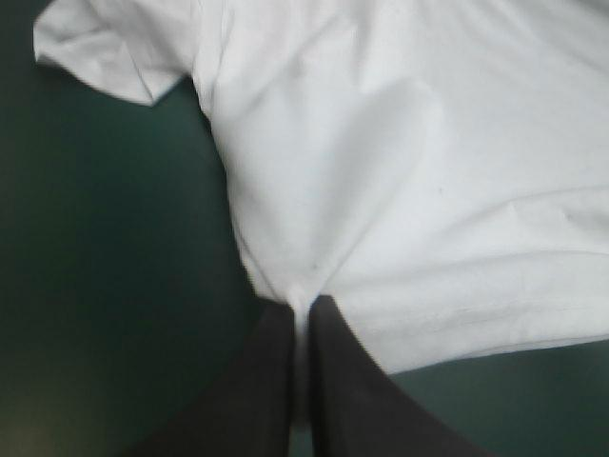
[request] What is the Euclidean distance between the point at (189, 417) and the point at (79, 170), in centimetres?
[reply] 37.5 cm
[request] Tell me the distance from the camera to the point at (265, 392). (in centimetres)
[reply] 7.5 cm
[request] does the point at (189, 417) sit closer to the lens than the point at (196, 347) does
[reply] yes
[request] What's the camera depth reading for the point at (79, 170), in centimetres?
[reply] 39.8 cm
